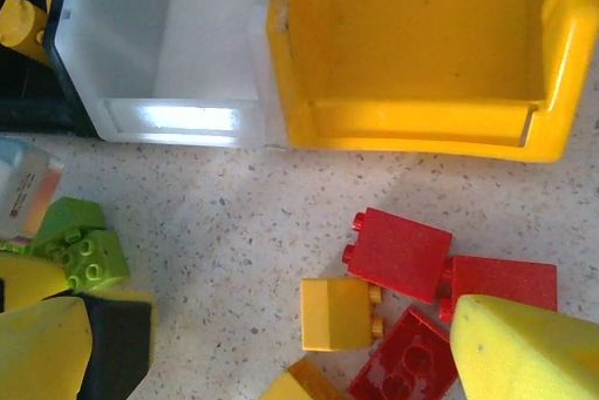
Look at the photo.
If the yellow-orange container seen at (450,52) were pushed sideways toward the image's middle, would it go right or left? -> left
Is the pixel column number of the yellow-orange container seen at (450,52) higher than that of the image's centre column? -> yes
